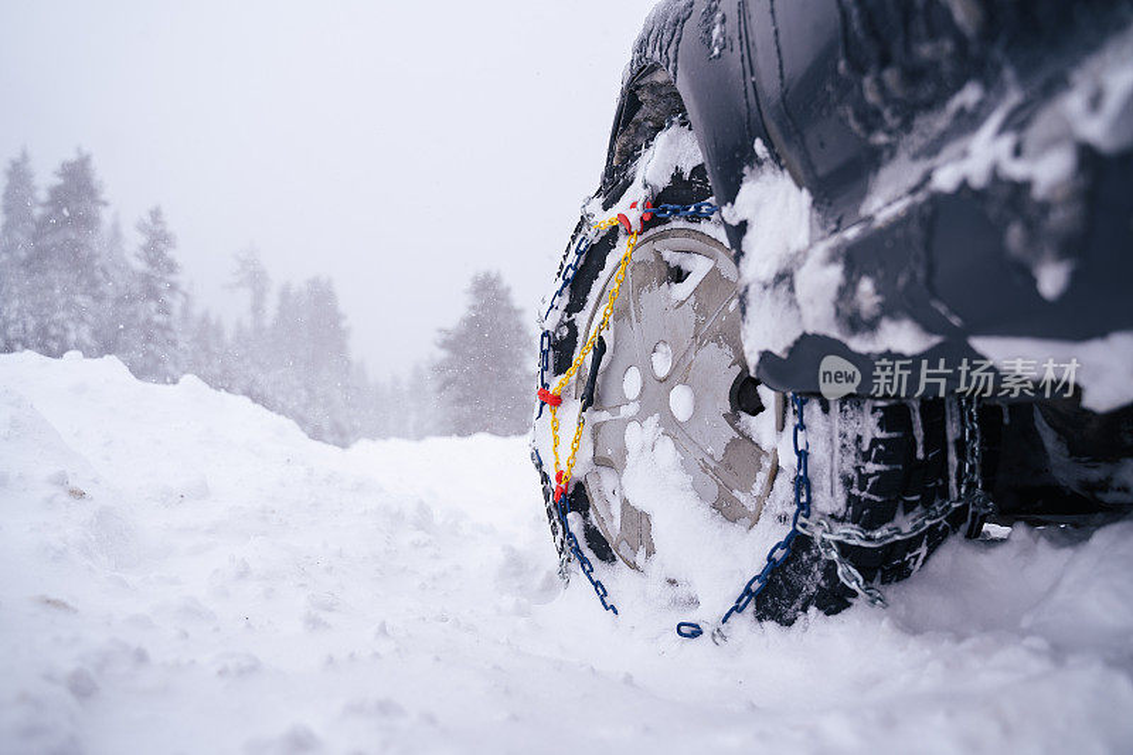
The depth at the car wheel is 0.860 meters.
The distance separating the spot at 854,581 and the snow chain at pixel 803,499 is roughly 0.097 meters.
In camera coordinates, the spot at 550,410 has a depth of 1.173 meters.
The depth of the wheel hub is 0.938 meters.
The range from the camera to the snow chain is 0.733 meters.
Of the two, the spot at 951,149 and the spot at 854,581, the farther is the spot at 854,581.
In this image, the depth of the spot at 948,441 is roughly 0.691 meters.
